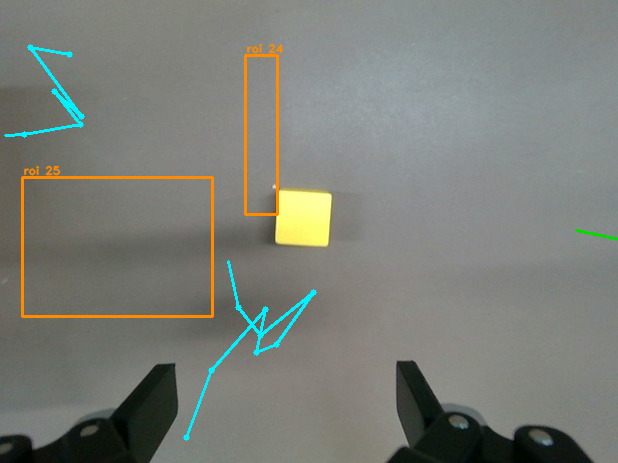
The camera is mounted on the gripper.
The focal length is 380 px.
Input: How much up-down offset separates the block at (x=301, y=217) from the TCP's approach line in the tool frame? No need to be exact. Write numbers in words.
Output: Up by fifty-four millimetres.
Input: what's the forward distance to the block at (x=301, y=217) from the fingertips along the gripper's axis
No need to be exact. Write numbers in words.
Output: One hundred sixty-eight millimetres.
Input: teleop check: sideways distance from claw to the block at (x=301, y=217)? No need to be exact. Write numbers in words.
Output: Right by four millimetres.
